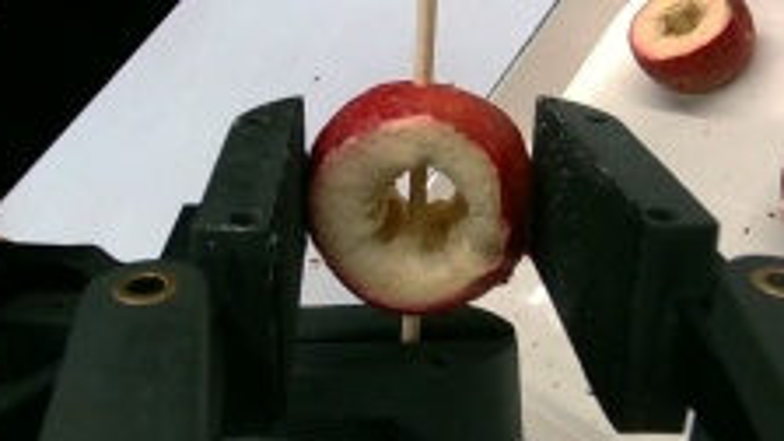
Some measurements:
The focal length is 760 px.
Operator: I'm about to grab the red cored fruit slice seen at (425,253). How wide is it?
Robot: 2.4 centimetres
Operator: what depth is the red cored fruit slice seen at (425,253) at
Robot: 8.3 centimetres
